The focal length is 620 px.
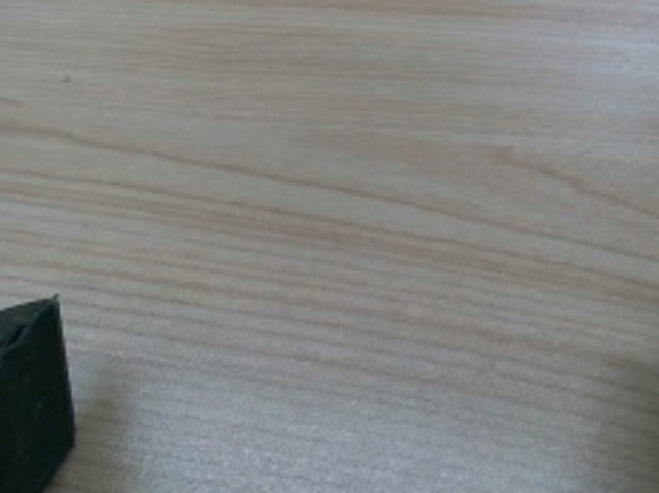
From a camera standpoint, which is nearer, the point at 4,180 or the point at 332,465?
the point at 332,465

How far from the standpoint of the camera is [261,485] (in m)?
0.090

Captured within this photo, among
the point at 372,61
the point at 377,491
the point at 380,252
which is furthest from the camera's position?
the point at 372,61

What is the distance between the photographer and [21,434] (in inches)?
2.82

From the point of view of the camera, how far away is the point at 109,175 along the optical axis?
0.118m

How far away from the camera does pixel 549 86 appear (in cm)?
13.2

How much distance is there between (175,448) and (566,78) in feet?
0.351

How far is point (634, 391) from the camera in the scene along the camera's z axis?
0.099 m

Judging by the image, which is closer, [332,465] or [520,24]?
[332,465]

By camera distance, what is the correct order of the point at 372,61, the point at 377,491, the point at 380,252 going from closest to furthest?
the point at 377,491, the point at 380,252, the point at 372,61

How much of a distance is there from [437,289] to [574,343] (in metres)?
0.024

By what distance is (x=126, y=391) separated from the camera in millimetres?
97

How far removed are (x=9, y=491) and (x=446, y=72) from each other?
0.362 ft

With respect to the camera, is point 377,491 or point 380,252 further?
point 380,252

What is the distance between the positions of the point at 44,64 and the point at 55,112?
0.56 inches

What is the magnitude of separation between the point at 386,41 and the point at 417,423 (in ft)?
0.274

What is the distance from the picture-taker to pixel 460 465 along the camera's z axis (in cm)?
9.3

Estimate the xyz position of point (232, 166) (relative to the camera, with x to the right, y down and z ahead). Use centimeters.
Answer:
(-1.9, -1.5, 12.0)

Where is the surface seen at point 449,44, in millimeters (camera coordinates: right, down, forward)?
(26, -44, 138)

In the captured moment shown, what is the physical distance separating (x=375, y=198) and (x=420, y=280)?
0.019 meters

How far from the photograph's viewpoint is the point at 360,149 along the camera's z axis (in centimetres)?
12.3

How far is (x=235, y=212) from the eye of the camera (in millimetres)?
115

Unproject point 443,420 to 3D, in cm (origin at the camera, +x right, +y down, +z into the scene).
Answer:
(1.8, 2.7, 9.6)
